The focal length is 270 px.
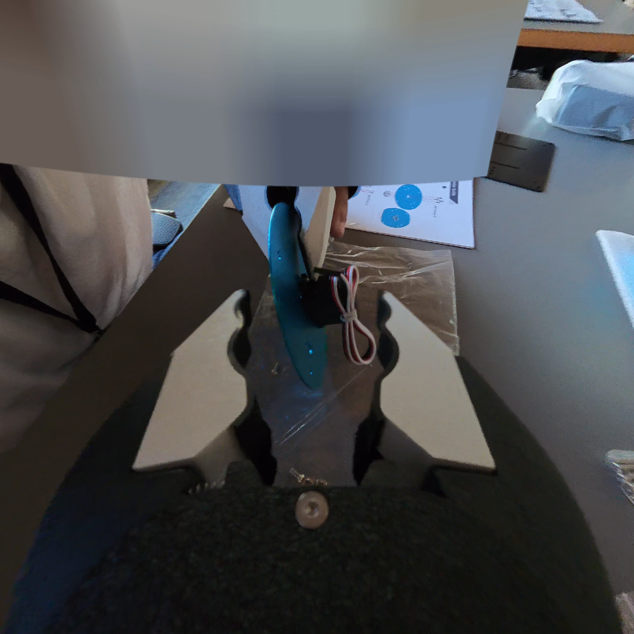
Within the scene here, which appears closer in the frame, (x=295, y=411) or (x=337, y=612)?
(x=337, y=612)

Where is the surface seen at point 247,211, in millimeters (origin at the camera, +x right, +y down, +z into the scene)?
(-47, -72, 188)

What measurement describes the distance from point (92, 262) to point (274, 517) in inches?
11.89

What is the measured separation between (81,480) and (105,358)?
0.693 feet

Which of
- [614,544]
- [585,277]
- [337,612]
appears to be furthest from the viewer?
[585,277]

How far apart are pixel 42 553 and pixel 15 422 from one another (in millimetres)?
256

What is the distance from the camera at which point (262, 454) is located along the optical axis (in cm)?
18.5

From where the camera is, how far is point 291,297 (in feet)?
0.517

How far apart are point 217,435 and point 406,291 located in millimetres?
227

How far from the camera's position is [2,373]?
20.1 cm

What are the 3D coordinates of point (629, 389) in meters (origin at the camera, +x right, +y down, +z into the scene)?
(0.234, 0.054, 0.203)

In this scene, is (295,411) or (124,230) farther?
(124,230)

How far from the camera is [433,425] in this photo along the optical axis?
0.068 meters

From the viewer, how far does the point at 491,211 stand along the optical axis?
319mm

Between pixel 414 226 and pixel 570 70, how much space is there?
0.374m

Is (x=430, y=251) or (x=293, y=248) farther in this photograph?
(x=430, y=251)

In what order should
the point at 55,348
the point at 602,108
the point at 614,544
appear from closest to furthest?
the point at 614,544
the point at 55,348
the point at 602,108

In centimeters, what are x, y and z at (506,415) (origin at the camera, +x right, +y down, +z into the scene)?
(4.9, 2.5, 7.1)

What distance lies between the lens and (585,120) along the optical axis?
398mm

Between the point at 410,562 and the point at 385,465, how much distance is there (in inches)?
0.74

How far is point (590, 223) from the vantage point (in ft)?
1.000

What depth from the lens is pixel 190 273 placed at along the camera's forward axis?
0.907 feet

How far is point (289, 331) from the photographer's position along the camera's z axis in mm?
149
